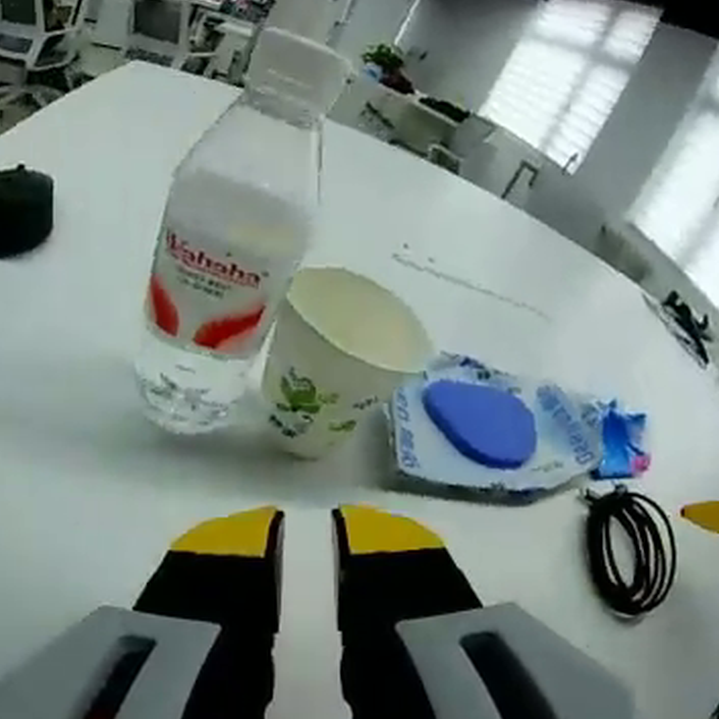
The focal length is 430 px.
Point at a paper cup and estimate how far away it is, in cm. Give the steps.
Pixel: (341, 312)
Edge pixels: (268, 404), (390, 294)
Apparent size = √((390 − 268)² + (404 − 294)²) = 164 px
True size ≈ 8.2 cm
Distance = focal length × true size ÷ apparent size = 430 × 8.2 ÷ 164 = 21.5 cm
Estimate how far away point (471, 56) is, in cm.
445.2
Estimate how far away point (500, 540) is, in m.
0.222
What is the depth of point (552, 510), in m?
0.258
